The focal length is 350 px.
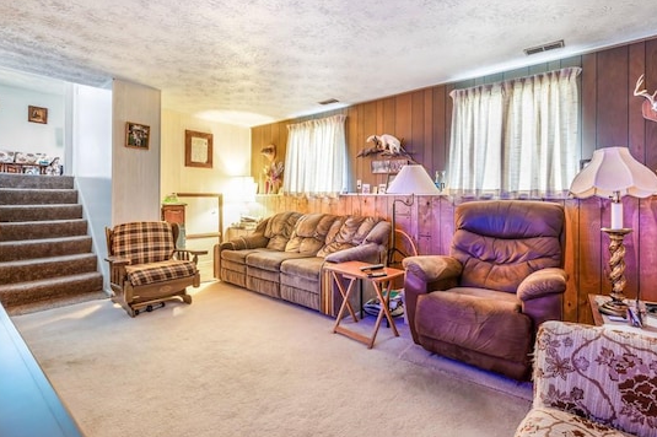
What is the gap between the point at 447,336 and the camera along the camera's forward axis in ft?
7.98

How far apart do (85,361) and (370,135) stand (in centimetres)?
361

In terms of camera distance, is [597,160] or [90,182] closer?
[597,160]

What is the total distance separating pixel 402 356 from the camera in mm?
2674

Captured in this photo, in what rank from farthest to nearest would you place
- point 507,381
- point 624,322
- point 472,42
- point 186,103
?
point 186,103, point 472,42, point 507,381, point 624,322

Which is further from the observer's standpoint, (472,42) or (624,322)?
(472,42)

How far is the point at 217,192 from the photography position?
593 cm

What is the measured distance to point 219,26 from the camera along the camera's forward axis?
263 cm

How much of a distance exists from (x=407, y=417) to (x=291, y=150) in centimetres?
423

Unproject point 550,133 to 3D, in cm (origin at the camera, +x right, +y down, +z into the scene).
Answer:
(199, -77, 302)

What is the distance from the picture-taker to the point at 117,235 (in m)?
3.92

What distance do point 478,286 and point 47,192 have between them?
5.62 metres

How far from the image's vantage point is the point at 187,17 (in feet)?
8.26

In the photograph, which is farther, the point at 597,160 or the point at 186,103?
the point at 186,103

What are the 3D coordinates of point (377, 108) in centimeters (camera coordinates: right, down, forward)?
(64, -141, 444)

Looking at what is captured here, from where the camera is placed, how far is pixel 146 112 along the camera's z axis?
432 centimetres

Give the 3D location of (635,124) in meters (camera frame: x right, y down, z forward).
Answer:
(2.48, -0.76, 2.68)

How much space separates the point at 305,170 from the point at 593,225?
11.8 feet

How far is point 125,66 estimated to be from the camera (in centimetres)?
361

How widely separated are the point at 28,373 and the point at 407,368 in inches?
84.8

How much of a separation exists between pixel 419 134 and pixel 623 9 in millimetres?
2062

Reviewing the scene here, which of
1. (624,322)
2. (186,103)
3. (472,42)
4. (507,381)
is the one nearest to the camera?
(624,322)

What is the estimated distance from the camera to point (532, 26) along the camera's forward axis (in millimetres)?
2465
